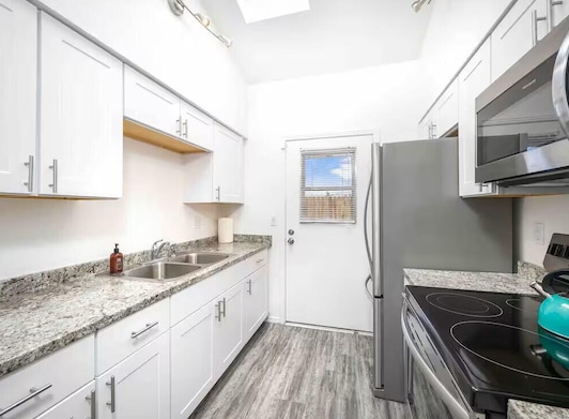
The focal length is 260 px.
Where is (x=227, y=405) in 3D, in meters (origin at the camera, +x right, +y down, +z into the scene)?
(-0.38, 1.29, 1.74)

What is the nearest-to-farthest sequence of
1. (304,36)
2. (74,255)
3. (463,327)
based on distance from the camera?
(463,327) → (74,255) → (304,36)

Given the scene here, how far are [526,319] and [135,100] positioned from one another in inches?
84.8

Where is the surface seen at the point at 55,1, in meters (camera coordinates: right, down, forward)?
(-0.98, -0.89, 1.11)

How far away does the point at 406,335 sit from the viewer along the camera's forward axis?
3.62 ft

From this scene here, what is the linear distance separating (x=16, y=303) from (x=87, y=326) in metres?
0.49

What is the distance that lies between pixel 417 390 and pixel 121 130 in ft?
6.27

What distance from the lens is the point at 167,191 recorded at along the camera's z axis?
2326mm

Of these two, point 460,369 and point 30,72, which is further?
point 30,72

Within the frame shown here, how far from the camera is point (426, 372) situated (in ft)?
2.67

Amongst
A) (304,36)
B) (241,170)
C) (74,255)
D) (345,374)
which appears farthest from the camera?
(241,170)

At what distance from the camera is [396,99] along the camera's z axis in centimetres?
272

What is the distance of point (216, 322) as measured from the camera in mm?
1855

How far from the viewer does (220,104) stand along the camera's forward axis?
2.50 m

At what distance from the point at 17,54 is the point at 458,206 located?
231cm

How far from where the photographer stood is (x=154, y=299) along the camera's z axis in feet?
4.10

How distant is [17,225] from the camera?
1264 mm

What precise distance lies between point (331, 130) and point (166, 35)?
1746mm

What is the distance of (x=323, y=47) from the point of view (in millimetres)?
2615

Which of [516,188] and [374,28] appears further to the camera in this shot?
[374,28]

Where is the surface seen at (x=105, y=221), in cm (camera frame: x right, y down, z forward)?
(-118, 8, 173)

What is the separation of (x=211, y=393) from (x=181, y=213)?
1.49 m

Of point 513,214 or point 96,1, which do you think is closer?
point 96,1
